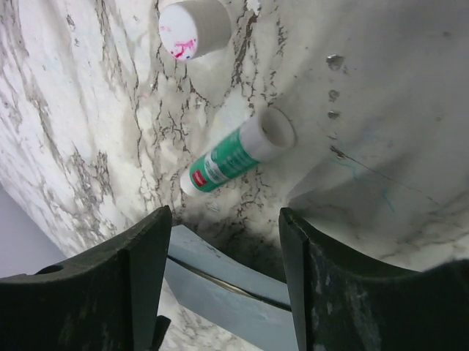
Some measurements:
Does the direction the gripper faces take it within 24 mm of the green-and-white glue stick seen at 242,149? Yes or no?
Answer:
no
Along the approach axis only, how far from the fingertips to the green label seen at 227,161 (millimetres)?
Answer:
14 mm
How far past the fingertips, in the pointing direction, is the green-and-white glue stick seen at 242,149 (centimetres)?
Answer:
1.2 cm
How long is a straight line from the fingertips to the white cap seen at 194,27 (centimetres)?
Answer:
8.8 cm
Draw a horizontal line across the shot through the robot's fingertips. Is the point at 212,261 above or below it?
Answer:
below
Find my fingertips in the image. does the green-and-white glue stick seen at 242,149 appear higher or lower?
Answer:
higher
